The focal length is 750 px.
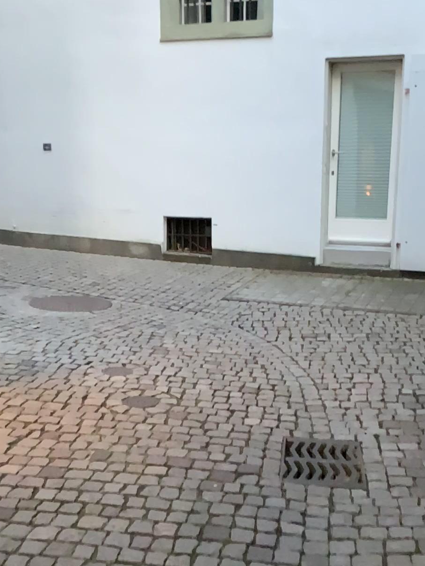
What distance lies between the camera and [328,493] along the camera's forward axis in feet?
10.2

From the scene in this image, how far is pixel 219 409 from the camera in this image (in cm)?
410

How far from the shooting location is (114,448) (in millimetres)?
3531

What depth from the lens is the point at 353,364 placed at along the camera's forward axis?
4.89 metres

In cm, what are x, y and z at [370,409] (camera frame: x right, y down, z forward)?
(89, 71, 411)

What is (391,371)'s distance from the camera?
4.74 m

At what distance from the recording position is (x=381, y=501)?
3.03 metres

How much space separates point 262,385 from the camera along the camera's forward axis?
14.8 ft

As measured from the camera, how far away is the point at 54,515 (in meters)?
2.85

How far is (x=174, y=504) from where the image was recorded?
9.77 feet
